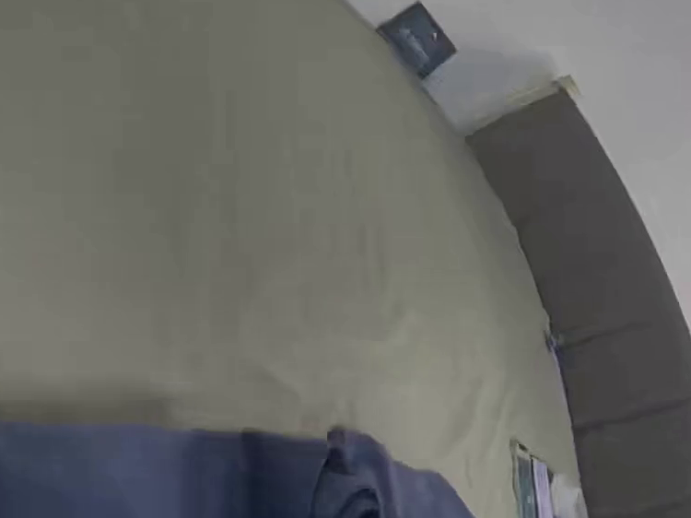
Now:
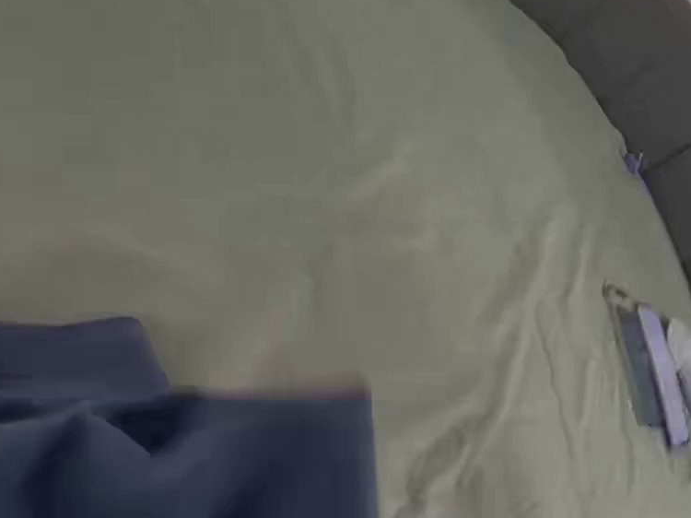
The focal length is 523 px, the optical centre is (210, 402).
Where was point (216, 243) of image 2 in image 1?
[309, 377]
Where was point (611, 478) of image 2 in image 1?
out of view
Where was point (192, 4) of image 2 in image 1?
[300, 166]
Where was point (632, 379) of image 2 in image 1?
[520, 515]
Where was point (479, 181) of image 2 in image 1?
[446, 349]
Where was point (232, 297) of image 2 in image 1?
[315, 418]
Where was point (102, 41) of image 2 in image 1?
[252, 188]
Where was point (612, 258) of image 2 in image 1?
[522, 418]
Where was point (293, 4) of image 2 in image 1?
[354, 176]
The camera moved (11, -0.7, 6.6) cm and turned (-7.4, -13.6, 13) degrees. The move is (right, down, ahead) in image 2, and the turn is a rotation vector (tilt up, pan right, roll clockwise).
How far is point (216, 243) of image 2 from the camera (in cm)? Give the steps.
Same point in image 1: (309, 377)
Lens distortion: small
Corrected for the turn = (309, 377) rotated by (7.4, 13.6, -13) degrees = (431, 265)
Parallax in x = 431 − 216 = 215 px
Pixels from centre = 431 − 210 = 221 px
Depth = (focal length × move right − pixels from centre × move ahead) / parallax = (523 × 11 − 221 × 6.6) / 215 = (5753 − 1458.6) / 215 = 4294.4 / 215 = 20.0 cm
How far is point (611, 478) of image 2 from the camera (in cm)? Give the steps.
Same point in image 1: out of view, so can't triangulate
Depth ≈ 31.4 cm
